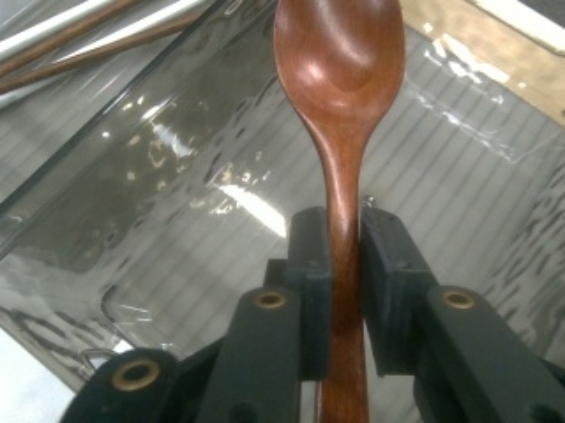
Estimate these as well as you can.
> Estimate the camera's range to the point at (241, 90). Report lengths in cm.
20.3cm
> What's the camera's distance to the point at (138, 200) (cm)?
18.5cm
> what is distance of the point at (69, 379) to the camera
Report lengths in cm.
11.5cm
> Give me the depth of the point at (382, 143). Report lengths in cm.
21.9cm
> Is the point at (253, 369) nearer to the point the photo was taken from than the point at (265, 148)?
Yes
